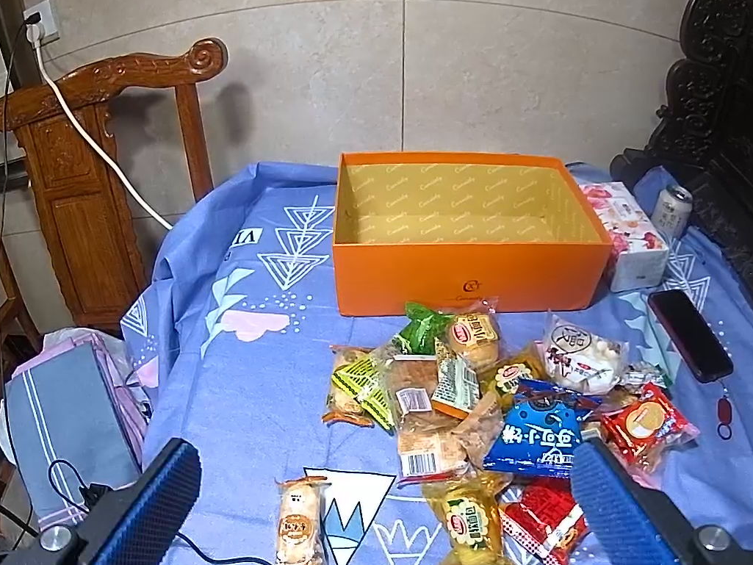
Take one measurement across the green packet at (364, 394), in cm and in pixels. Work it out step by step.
True span ≈ 7.6 cm
Edges: (348, 364), (382, 427)
Apparent span = √((382 - 348)² + (427 - 364)²) = 72 px
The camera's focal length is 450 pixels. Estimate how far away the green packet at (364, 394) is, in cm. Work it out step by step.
Distance = focal length · true span / apparent span = 450 · 7.6 / 72 = 47.5 cm
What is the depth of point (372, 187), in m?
0.675
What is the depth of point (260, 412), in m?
0.480
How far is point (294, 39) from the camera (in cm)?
62.3
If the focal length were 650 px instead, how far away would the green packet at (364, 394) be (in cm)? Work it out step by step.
Distance = focal length · true span / apparent span = 650 · 7.6 / 72 = 68.6 cm
